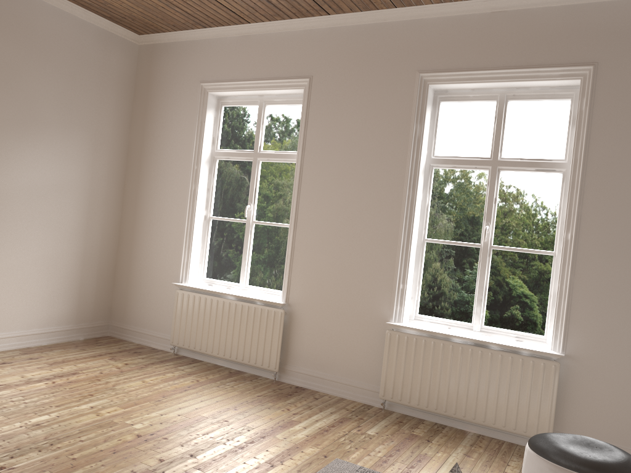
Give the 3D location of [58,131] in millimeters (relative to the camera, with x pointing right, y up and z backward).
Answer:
(-2326, 950, -4941)

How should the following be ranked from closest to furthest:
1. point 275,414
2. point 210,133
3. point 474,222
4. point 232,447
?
point 232,447
point 275,414
point 474,222
point 210,133

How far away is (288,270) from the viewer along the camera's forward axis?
4692 millimetres

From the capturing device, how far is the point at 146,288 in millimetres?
5450

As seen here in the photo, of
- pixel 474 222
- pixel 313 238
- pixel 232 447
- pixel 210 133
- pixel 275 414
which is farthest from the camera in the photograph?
pixel 210 133

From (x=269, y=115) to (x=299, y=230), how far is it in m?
1.21

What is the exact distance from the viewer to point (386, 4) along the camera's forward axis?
4186 mm

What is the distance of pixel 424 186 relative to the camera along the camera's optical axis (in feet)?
14.2

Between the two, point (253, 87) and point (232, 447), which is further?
point (253, 87)

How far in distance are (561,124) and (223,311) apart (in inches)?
123

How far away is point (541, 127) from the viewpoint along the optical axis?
13.0ft

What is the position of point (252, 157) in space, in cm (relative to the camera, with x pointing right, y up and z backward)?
(-59, 74, -513)

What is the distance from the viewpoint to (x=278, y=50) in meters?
4.83

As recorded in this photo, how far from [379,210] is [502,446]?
74.4 inches

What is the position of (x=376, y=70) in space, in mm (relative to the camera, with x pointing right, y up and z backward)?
(491, 1329, -4374)

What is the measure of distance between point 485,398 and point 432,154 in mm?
1865

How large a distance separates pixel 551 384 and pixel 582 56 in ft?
7.22

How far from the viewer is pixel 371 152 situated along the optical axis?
4364mm

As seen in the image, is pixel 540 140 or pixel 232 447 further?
pixel 540 140

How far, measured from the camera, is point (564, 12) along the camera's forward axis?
12.3ft

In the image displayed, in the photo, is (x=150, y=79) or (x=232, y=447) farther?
(x=150, y=79)

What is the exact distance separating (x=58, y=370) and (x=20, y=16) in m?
2.92

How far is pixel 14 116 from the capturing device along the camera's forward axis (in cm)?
457
